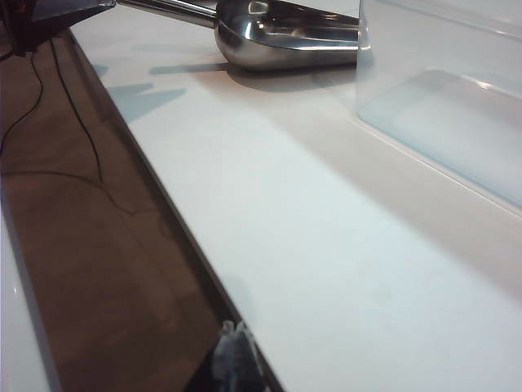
(1) Along the approach axis only, how far from the fingertips to the scoop at (262, 34)? No need to be exact.
Solution: 33 centimetres
(2) Is the pointing axis of your fingers within 4 centimetres of the scoop at (262, 34)? Return a boolean.
Solution: true
